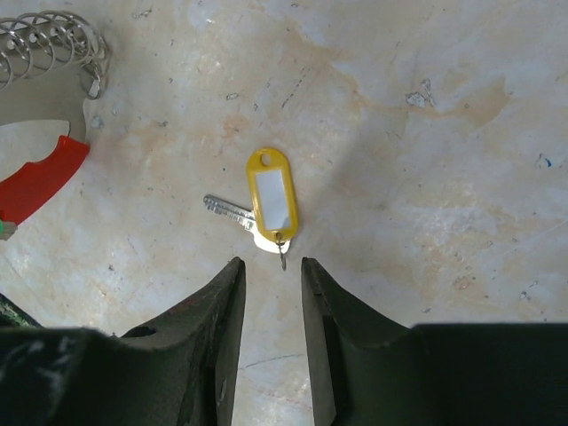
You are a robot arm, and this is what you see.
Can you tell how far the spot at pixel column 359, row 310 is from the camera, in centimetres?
8.7 cm
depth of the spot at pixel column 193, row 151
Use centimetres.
18.4 cm
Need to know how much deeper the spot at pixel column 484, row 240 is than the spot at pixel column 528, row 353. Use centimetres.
12.3 cm
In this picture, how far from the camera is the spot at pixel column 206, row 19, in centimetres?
16.4 cm
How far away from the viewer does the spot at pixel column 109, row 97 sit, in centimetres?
19.0 cm
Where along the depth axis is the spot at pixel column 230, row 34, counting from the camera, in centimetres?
16.3 cm
